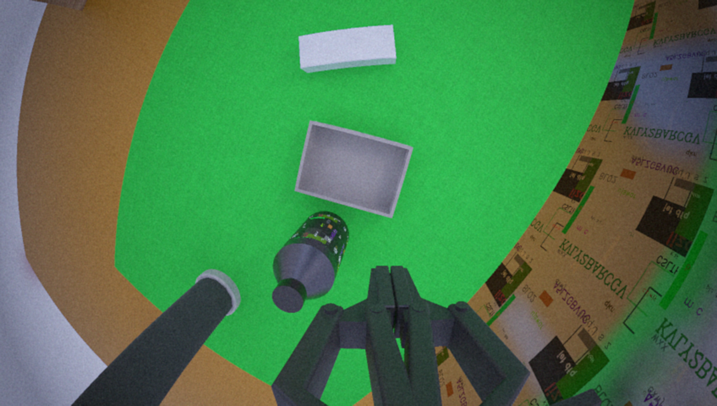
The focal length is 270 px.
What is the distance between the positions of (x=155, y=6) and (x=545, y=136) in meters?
2.079

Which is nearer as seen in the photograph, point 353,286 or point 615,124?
point 353,286

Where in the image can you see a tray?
(353, 168)

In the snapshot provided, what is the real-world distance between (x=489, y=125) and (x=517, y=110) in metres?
0.048

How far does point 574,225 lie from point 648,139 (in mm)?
288

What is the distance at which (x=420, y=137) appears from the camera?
33.9 cm

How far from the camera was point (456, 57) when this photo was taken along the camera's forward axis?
1.005 feet

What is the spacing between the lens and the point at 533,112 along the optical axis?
0.311 metres

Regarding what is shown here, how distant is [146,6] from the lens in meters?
1.065

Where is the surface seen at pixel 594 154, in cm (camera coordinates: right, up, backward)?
(63.7, 13.1, -53.4)

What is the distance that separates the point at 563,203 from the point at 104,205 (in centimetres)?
267.9

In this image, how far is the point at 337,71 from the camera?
1.073 feet

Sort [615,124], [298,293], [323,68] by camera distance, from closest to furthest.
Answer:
[298,293] → [323,68] → [615,124]

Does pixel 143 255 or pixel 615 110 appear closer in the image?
pixel 143 255

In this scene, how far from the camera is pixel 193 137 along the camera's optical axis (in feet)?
1.212

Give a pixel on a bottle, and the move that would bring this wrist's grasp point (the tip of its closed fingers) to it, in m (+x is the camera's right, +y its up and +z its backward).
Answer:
[309, 260], offset (-0.060, -0.021, -0.137)

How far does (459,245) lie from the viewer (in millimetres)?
371

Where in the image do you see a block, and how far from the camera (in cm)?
[347,48], 29.0 cm

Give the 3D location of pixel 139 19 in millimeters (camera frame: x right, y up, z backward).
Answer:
(-1441, 1212, -1090)

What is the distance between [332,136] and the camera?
0.347 metres
